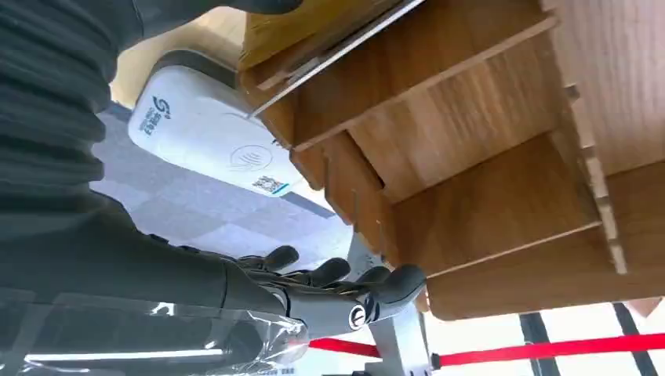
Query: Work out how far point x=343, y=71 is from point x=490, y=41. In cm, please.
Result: 6.0
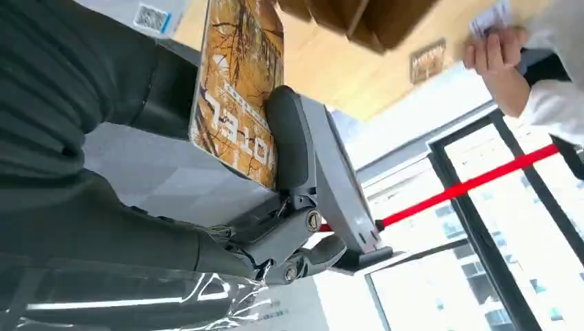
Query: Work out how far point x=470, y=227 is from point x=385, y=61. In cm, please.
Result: 283.3
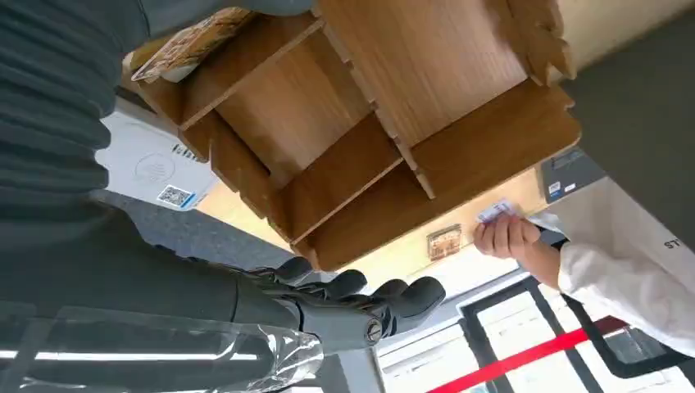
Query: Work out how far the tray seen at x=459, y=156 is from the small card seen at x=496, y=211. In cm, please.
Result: 35.3
